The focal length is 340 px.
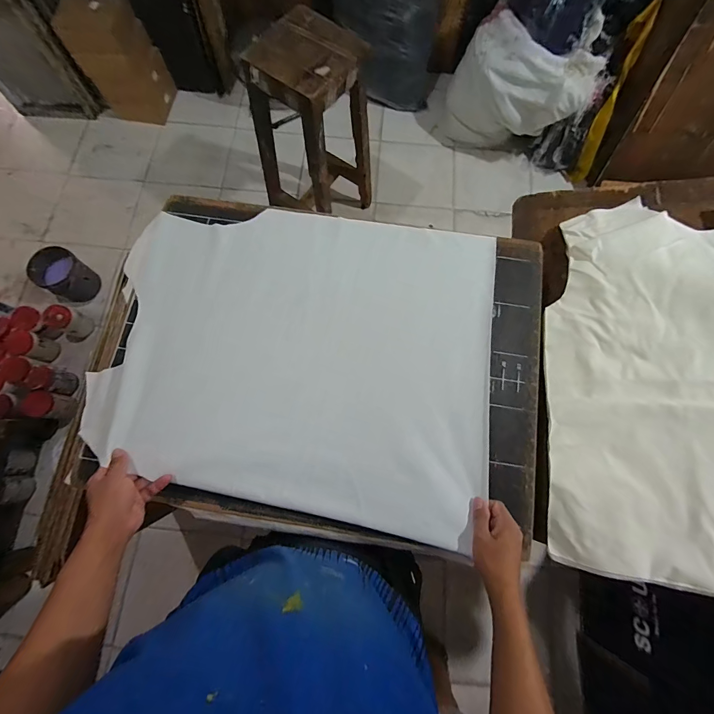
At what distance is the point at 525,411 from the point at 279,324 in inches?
19.14

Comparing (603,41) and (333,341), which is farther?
(603,41)

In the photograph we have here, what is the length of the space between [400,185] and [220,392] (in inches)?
64.31

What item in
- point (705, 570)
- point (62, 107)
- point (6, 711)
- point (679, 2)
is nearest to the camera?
point (6, 711)

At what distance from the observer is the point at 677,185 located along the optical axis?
74.7cm

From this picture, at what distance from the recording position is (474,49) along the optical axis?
1573 millimetres

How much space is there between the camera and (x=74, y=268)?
1470mm

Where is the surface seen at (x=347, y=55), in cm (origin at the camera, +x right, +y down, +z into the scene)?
(-3.1, -93.2, 105.3)

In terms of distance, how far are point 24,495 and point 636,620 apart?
2.21m

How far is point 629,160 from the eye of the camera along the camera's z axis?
1614 millimetres

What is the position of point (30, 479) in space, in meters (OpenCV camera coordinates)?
(-1.265, 0.474, 1.317)

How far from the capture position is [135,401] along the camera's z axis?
58.0 cm

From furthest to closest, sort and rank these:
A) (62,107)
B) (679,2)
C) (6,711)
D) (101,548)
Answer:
(62,107), (679,2), (101,548), (6,711)

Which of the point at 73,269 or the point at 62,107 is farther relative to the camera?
the point at 62,107

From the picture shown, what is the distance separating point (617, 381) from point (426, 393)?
368 millimetres

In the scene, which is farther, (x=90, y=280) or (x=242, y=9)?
(x=242, y=9)

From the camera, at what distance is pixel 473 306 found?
645 mm

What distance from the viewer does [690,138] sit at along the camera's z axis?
1510 millimetres

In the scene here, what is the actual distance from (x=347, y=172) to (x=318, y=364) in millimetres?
1337

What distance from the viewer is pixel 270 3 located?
160.9 cm

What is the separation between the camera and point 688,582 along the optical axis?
0.54 m

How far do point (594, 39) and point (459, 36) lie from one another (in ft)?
2.48

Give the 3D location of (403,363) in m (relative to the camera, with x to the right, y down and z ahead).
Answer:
(0.087, 0.012, 0.634)
